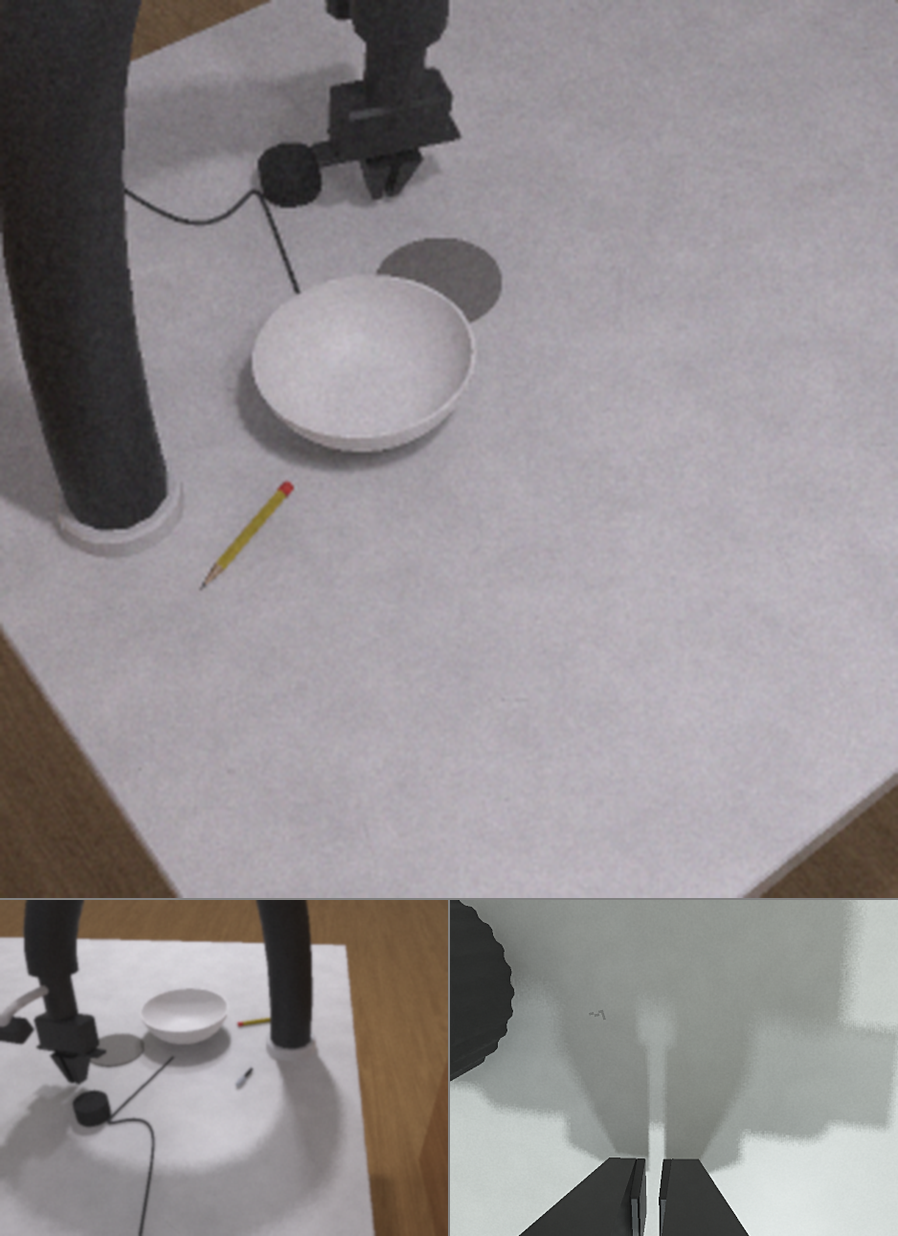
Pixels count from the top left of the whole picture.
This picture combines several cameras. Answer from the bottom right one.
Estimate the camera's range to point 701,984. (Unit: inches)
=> About 5 in
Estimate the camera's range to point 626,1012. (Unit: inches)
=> About 6 in
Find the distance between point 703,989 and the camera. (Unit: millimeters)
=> About 138 mm
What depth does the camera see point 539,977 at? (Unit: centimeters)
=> About 14 cm
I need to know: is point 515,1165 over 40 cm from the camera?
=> No
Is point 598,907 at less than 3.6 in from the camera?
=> No
